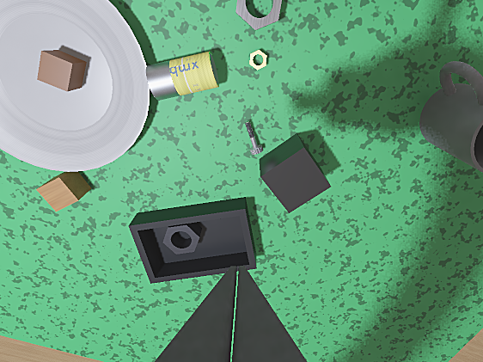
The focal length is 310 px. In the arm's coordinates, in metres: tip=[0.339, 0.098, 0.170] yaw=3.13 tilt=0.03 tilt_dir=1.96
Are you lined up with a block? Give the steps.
Block: at (61, 70)
Spot straight below the gripper: (245, 135)
Error right in the image ≈ -0.163 m
Error up in the image ≈ 0.073 m
Image right, in the arm's axes = (cos(yaw), sin(yaw)) = (cos(3.13), sin(3.13)) = (-1.000, 0.012)
Image up, in the arm's axes = (-sin(yaw), cos(yaw)) = (-0.012, -1.000)
Move = error right * image right + error up * image up = -0.163 * (-1.000, 0.012) + 0.073 * (-0.012, -1.000) = (0.162, -0.075) m
New position = tip + move = (0.339, 0.098) + (0.162, -0.075) = (0.501, 0.023) m
Length of the move = sqrt(0.162^2 + (-0.075)^2) = 0.179 m
Lined up (within 0.02 m)? 0.179 >= 0.02, so no
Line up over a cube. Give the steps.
Cube: at (292, 174)
Spot straight below the gripper: (245, 135)
Error right in the image ≈ 0.046 m
Error up in the image ≈ -0.025 m
Image right, in the arm's axes = (cos(yaw), sin(yaw)) = (cos(3.13), sin(3.13)) = (-1.000, 0.012)
Image up, in the arm's axes = (-sin(yaw), cos(yaw)) = (-0.012, -1.000)
Move = error right * image right + error up * image up = 0.046 * (-1.000, 0.012) + (-0.025) * (-0.012, -1.000) = (-0.046, 0.026) m
New position = tip + move = (0.339, 0.098) + (-0.046, 0.026) = (0.293, 0.124) m
Length of the move = sqrt((-0.046)^2 + 0.026^2) = 0.053 m
Lined up already (within 0.02 m)? 0.053 >= 0.02, so no
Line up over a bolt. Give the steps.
Bolt: at (255, 145)
Spot straight below the gripper: (245, 135)
Error right in the image ≈ 0.011 m
Error up in the image ≈ -0.009 m
Image right, in the arm's axes = (cos(yaw), sin(yaw)) = (cos(3.13), sin(3.13)) = (-1.000, 0.012)
Image up, in the arm's axes = (-sin(yaw), cos(yaw)) = (-0.012, -1.000)
Move = error right * image right + error up * image up = 0.011 * (-1.000, 0.012) + (-0.009) * (-0.012, -1.000) = (-0.011, 0.009) m
New position = tip + move = (0.339, 0.098) + (-0.011, 0.009) = (0.328, 0.107) m
Length of the move = sqrt((-0.011)^2 + 0.009^2) = 0.014 m
Lined up already (within 0.02 m)? 0.014 < 0.02, so yes
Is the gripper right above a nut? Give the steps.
Nut: at (264, 59)
Spot straight below the gripper: (245, 135)
Error right in the image ≈ 0.021 m
Error up in the image ≈ 0.077 m
Image right, in the arm's axes = (cos(yaw), sin(yaw)) = (cos(3.13), sin(3.13)) = (-1.000, 0.012)
Image up, in the arm's axes = (-sin(yaw), cos(yaw)) = (-0.012, -1.000)
Move = error right * image right + error up * image up = 0.021 * (-1.000, 0.012) + 0.077 * (-0.012, -1.000) = (-0.022, -0.077) m
New position = tip + move = (0.339, 0.098) + (-0.022, -0.077) = (0.317, 0.021) m
Length of the move = sqrt((-0.022)^2 + (-0.077)^2) = 0.080 m
Lined up (within 0.02 m)? 0.080 >= 0.02, so no
